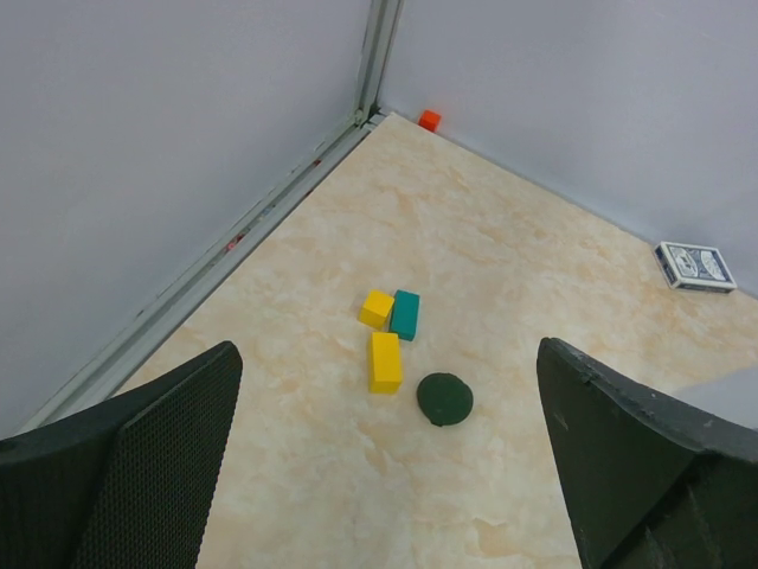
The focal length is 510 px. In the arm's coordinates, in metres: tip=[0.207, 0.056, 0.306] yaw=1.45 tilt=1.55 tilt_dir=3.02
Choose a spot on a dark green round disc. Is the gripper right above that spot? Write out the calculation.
Dark green round disc: at (444, 394)
Spot straight below the gripper: (294, 557)
Error right in the picture ≈ 0.120 m
Error up in the picture ≈ 0.140 m
Picture right, in the arm's axes = (cos(yaw), sin(yaw)) = (cos(1.45), sin(1.45)) = (0.121, 0.993)
Picture up, in the arm's axes = (-sin(yaw), cos(yaw)) = (-0.993, 0.121)
Move = error right · picture right + error up · picture up = 0.120 · (0.121, 0.993) + 0.140 · (-0.993, 0.121) = (-0.124, 0.136) m
Target = tip + move = (0.207, 0.056) + (-0.124, 0.136) = (0.083, 0.192) m
Length of the move = √((-0.124)² + 0.136²) = 0.184 m
Lined up (within 0.02 m)? 0.184 ≥ 0.02, so no
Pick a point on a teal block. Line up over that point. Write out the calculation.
Teal block: at (403, 326)
Spot straight below the gripper: (294, 557)
Error right in the picture ≈ 0.080 m
Error up in the picture ≈ 0.204 m
Picture right, in the arm's axes = (cos(yaw), sin(yaw)) = (cos(1.45), sin(1.45)) = (0.121, 0.993)
Picture up, in the arm's axes = (-sin(yaw), cos(yaw)) = (-0.993, 0.121)
Move = error right · picture right + error up · picture up = 0.080 · (0.121, 0.993) + 0.204 · (-0.993, 0.121) = (-0.193, 0.104) m
Target = tip + move = (0.207, 0.056) + (-0.193, 0.104) = (0.014, 0.160) m
Length of the move = √((-0.193)² + 0.104²) = 0.219 m
Lined up before the move (within 0.02 m)? 0.219 ≥ 0.02, so no
